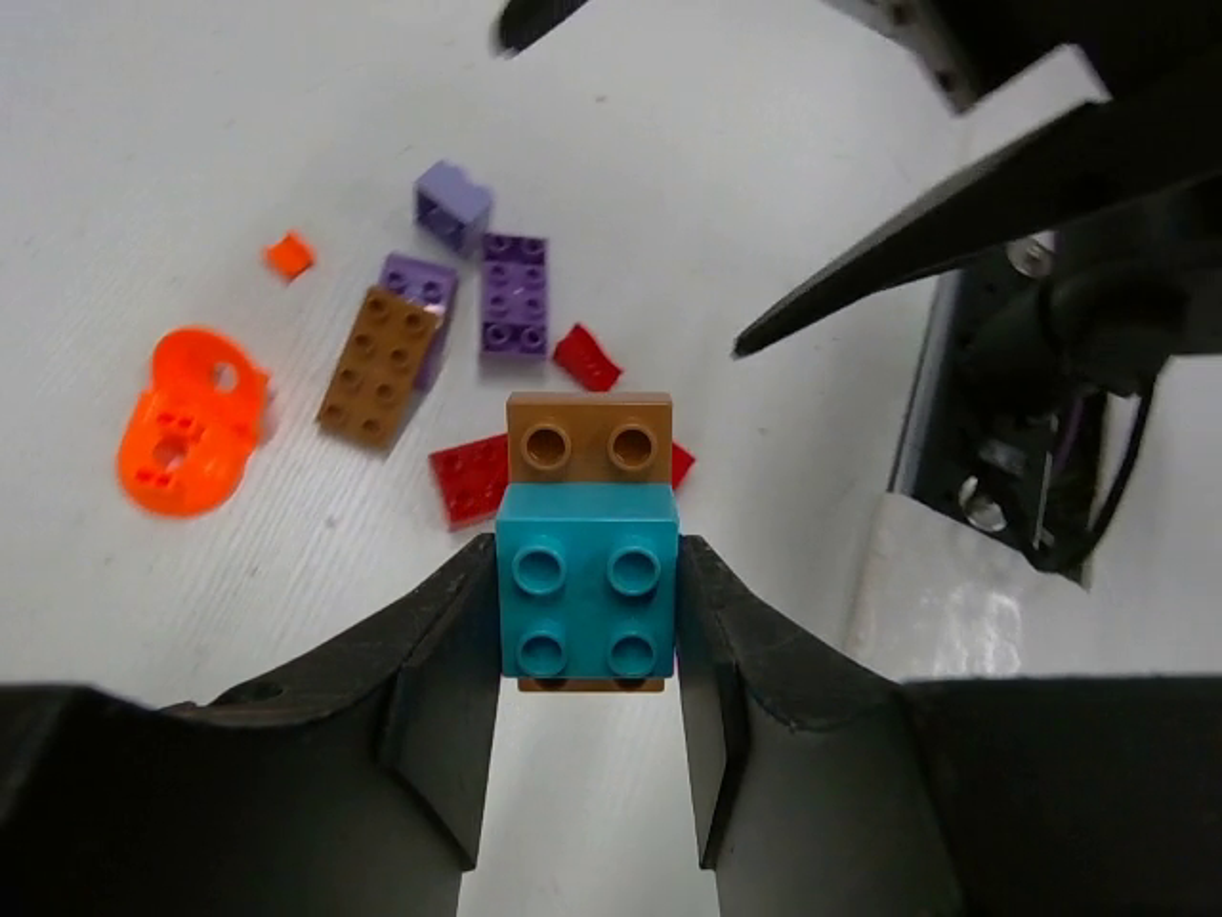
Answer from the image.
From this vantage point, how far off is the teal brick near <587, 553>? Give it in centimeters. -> The teal brick near <587, 553> sits about 13.0 centimeters away.
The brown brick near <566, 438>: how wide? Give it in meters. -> Best guess: 0.017 meters.
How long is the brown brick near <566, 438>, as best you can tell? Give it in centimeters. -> 3.1 centimeters end to end.
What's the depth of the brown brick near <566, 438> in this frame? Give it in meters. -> Approximately 0.142 meters.
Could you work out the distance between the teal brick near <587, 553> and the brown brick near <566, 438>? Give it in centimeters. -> Roughly 2.4 centimeters in a straight line.
